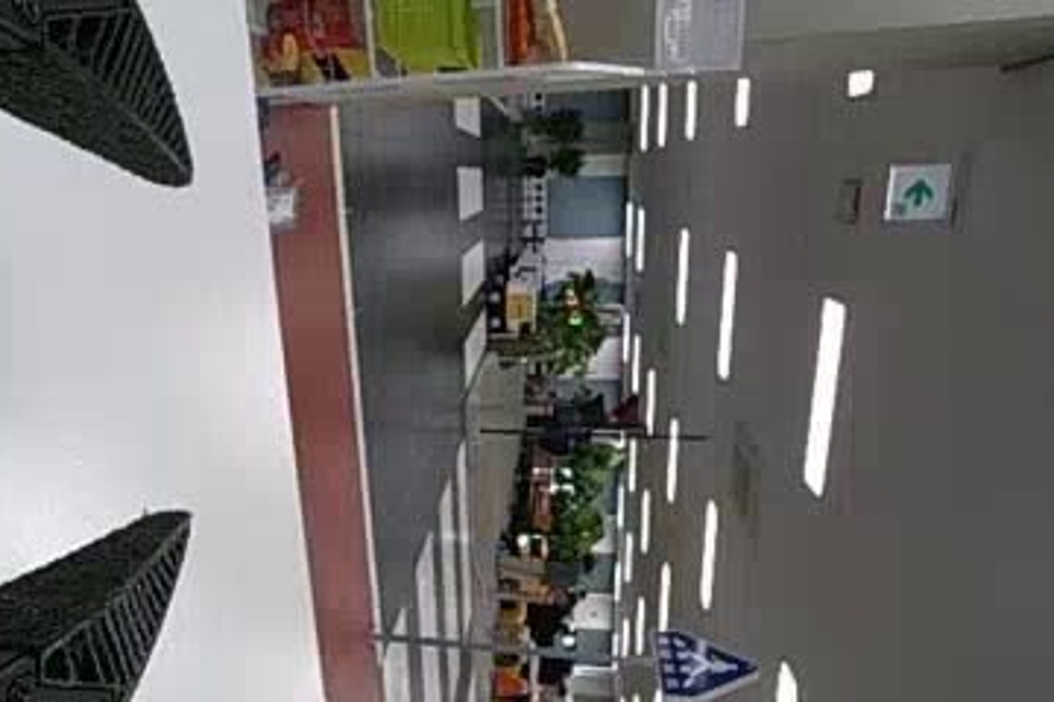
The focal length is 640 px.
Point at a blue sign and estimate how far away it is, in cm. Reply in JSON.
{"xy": [707, 671], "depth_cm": 302.2}
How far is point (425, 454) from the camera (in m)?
4.884
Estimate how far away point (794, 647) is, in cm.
454.6
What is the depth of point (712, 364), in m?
6.861
